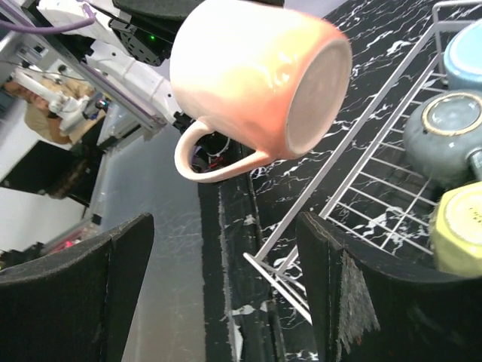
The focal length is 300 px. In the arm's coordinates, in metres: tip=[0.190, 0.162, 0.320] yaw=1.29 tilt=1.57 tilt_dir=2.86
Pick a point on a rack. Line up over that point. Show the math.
Rack: pixel (402, 199)
Going straight down, the gripper lands at: (370, 333)
Error right in the picture ≈ 0.090 m
Error up in the picture ≈ 0.156 m
Picture right, in the arm's axes = (cos(yaw), sin(yaw)) = (cos(1.29), sin(1.29)) = (0.277, 0.961)
Picture up, in the arm's axes = (-sin(yaw), cos(yaw)) = (-0.961, 0.277)
Move = error right · picture right + error up · picture up = 0.090 · (0.277, 0.961) + 0.156 · (-0.961, 0.277) = (-0.125, 0.130) m
Goal = tip + move = (0.190, 0.162) + (-0.125, 0.130) = (0.065, 0.292) m
Distance to move = √((-0.125)² + 0.130²) = 0.180 m
Lined up already (within 0.02 m)? 0.180 ≥ 0.02, so no
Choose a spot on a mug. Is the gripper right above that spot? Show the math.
Mug: pixel (260, 72)
Going straight down, the gripper lands at: (370, 333)
Error right in the picture ≈ 0.040 m, after correcting for the viewing angle (in raw pixels, the point is left of the landing spot)
Error up in the picture ≈ 0.060 m
Picture right, in the arm's axes = (cos(yaw), sin(yaw)) = (cos(1.29), sin(1.29)) = (0.277, 0.961)
Picture up, in the arm's axes = (-sin(yaw), cos(yaw)) = (-0.961, 0.277)
Move = error right · picture right + error up · picture up = 0.040 · (0.277, 0.961) + 0.060 · (-0.961, 0.277) = (-0.047, 0.055) m
Goal = tip + move = (0.190, 0.162) + (-0.047, 0.055) = (0.143, 0.217) m
Distance to move = √((-0.047)² + 0.055²) = 0.072 m
Lined up (within 0.02 m)? 0.072 ≥ 0.02, so no
